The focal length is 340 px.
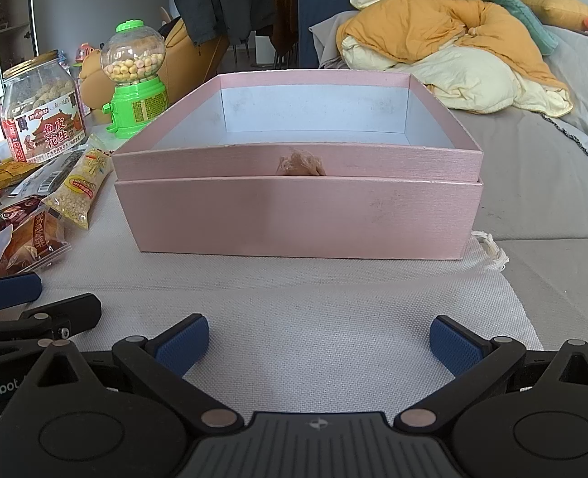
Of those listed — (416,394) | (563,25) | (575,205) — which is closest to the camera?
(416,394)

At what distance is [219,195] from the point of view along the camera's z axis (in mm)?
165

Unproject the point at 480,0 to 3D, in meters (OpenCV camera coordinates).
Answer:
(0.567, -0.754, 0.737)

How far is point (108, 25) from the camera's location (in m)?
2.634

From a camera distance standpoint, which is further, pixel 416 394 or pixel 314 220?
pixel 314 220

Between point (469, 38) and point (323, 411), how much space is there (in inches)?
34.79

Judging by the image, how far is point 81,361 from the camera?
69 millimetres

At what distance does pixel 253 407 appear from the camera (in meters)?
0.120

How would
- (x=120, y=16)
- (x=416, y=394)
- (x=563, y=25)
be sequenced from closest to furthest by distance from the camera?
(x=416, y=394)
(x=563, y=25)
(x=120, y=16)

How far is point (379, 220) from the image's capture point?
0.164 metres

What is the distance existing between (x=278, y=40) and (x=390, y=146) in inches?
105.10

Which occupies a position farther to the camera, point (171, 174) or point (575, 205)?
point (575, 205)

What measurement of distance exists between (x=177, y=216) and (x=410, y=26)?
0.859 m

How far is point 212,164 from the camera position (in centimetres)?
15.8

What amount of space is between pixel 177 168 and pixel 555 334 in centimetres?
31.0

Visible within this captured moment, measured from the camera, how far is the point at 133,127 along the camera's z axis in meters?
0.369

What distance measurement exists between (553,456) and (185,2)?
1470 millimetres

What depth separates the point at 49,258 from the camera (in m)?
0.184

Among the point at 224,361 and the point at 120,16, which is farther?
the point at 120,16

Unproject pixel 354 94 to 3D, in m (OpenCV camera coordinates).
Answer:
(0.056, -0.140, 0.303)

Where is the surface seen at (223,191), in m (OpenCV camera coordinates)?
(-0.035, -0.023, 0.164)

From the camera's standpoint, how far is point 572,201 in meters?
0.375

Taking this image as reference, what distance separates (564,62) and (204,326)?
3.448 feet
